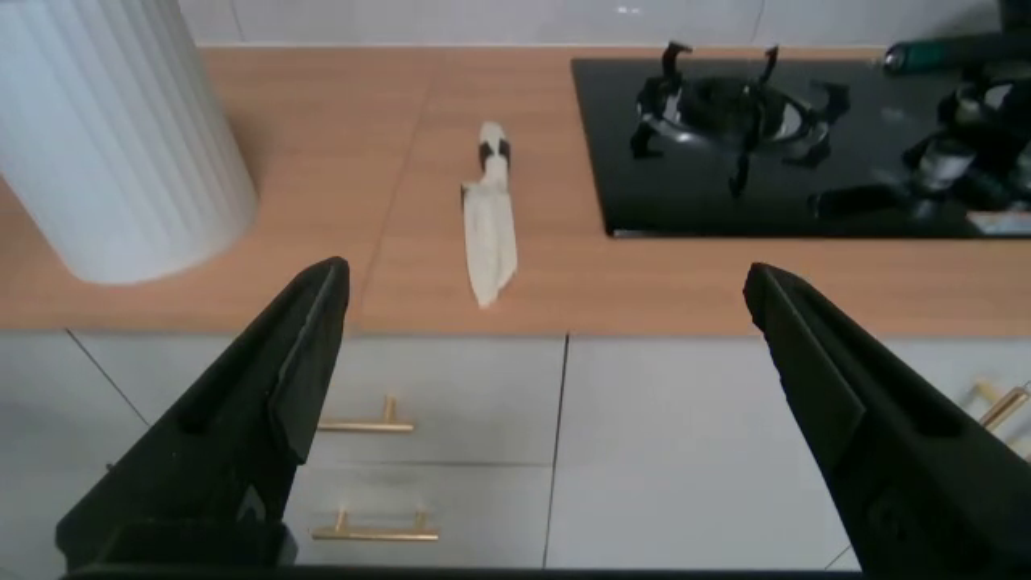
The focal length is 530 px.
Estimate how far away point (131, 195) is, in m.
0.383
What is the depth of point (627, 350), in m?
0.411
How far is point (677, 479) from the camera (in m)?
0.602
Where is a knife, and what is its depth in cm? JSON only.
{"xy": [488, 237], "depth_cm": 43.6}
